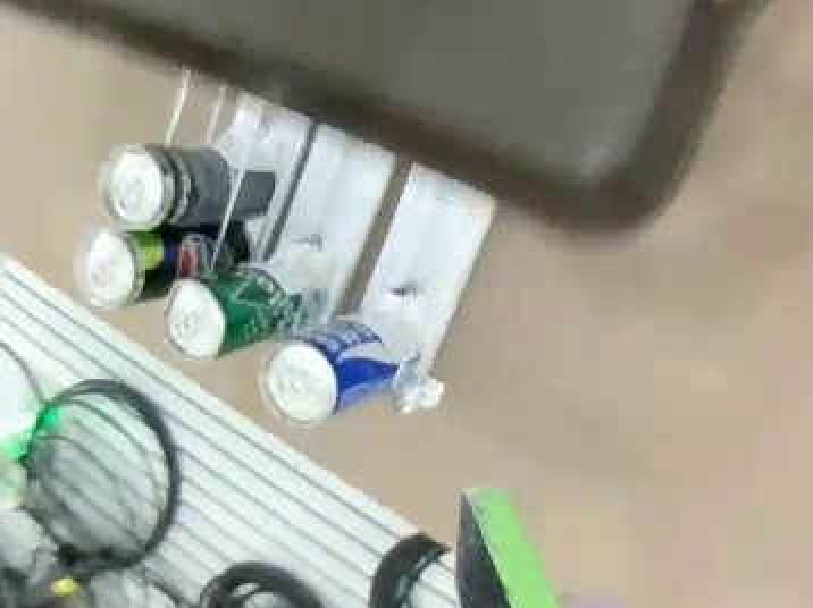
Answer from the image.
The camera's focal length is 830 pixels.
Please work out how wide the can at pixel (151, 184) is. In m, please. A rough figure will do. 0.05m
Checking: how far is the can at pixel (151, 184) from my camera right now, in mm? 510mm
